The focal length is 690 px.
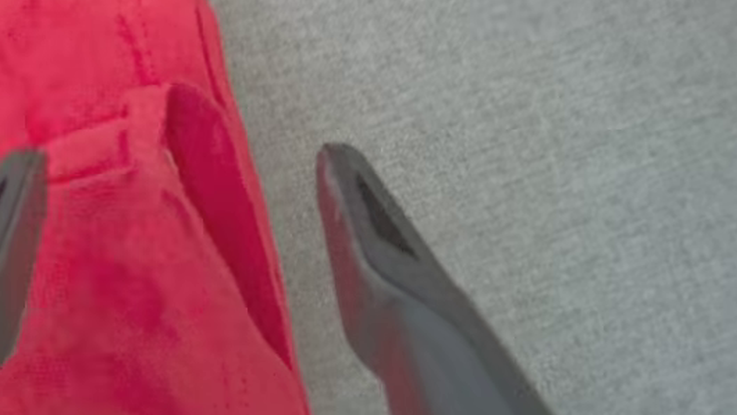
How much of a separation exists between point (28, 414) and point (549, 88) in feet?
0.458

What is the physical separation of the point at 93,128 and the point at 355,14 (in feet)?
0.224

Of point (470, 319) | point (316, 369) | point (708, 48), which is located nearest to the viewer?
point (470, 319)

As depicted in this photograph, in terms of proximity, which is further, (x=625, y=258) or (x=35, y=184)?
(x=625, y=258)

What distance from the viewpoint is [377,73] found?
0.541ft

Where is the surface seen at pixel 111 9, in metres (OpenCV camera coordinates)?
(-0.062, -0.049, 0.157)

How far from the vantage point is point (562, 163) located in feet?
0.557

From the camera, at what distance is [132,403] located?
14.7 centimetres

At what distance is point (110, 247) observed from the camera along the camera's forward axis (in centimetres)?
14.3

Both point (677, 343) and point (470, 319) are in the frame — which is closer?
point (470, 319)

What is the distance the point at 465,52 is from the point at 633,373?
0.079 meters

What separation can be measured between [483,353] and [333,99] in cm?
9.6

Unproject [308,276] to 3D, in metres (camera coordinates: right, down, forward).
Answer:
(-0.014, 0.015, 0.157)

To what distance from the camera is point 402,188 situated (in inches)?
6.39

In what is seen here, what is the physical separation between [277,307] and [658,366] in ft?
0.272

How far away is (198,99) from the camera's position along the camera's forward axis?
0.150m

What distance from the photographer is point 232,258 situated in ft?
0.502

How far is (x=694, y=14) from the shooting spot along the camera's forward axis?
0.181m

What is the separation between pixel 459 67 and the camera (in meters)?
0.168

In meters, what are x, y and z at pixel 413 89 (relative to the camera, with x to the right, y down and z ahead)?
(0.010, -0.028, 0.166)

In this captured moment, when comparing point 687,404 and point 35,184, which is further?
point 687,404

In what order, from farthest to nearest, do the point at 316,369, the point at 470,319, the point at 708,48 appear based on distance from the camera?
1. the point at 708,48
2. the point at 316,369
3. the point at 470,319
